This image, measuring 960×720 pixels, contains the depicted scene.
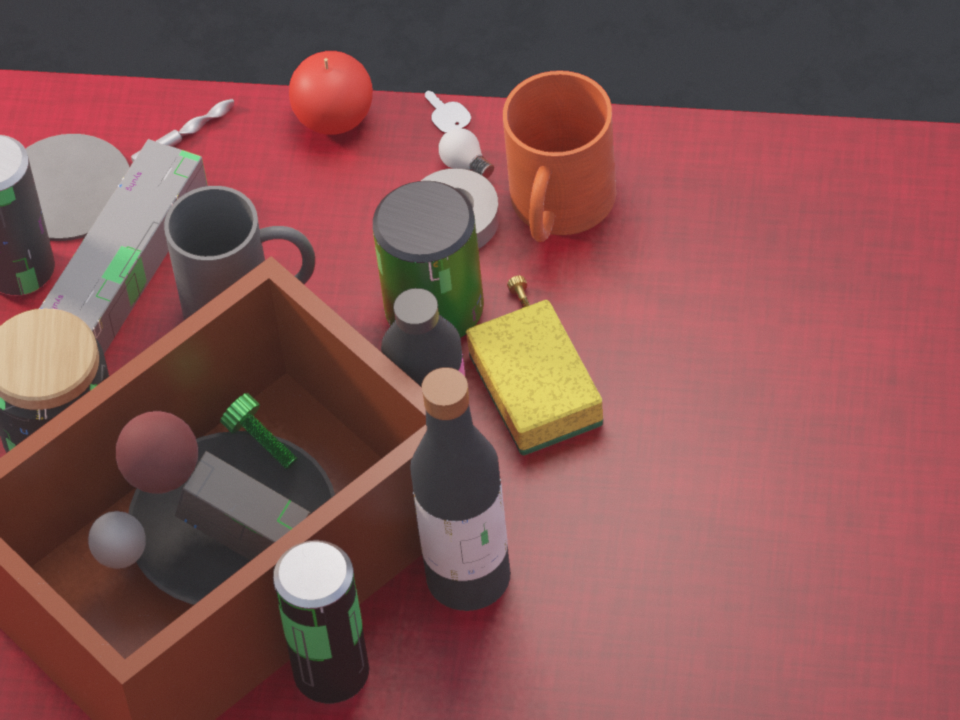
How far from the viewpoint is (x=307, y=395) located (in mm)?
2812

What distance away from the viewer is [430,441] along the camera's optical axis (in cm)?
256.5

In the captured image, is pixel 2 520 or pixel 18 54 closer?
pixel 2 520

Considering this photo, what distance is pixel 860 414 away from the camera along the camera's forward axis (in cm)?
277.4

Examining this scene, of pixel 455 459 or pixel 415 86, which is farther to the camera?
pixel 415 86

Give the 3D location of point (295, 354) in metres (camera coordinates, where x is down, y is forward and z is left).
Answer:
(-0.004, 2.784, 0.133)

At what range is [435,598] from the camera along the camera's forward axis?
270.6 centimetres

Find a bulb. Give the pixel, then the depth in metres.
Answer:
(464, 152), 2.905 metres

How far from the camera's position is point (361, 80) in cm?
292.3

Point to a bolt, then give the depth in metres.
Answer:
[518, 289], 2.846 metres

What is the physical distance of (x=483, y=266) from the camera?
2873 millimetres

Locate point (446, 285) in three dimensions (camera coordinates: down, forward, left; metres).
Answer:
(-0.054, 2.774, 0.024)

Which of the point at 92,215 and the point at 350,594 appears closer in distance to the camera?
the point at 350,594

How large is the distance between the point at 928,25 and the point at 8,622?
172.7 cm

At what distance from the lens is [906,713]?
2.628 m

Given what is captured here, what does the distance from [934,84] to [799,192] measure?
3.961 ft

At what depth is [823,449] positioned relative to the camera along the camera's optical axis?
275.8 cm

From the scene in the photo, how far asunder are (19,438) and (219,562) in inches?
6.69

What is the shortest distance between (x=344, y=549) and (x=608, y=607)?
194 millimetres
